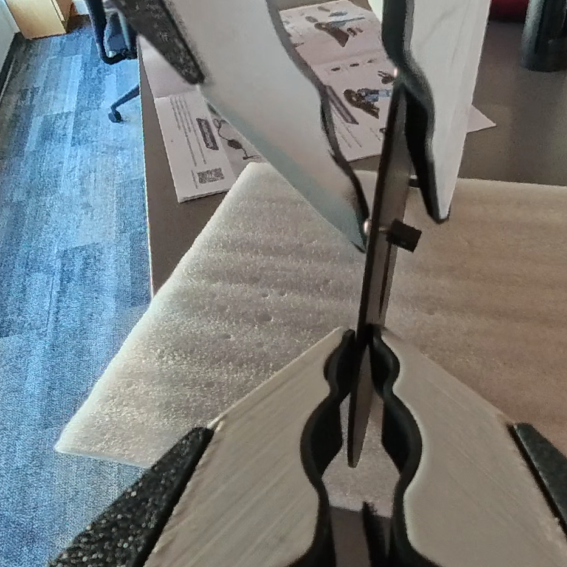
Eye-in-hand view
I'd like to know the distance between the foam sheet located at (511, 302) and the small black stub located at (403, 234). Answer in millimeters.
186mm
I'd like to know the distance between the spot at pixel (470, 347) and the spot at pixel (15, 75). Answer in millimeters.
4650mm
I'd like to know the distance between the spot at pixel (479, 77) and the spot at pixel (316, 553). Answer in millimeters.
565mm
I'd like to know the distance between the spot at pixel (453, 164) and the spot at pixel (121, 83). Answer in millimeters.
4071mm
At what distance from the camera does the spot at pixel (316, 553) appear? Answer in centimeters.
6cm
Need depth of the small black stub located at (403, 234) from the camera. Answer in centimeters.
13cm
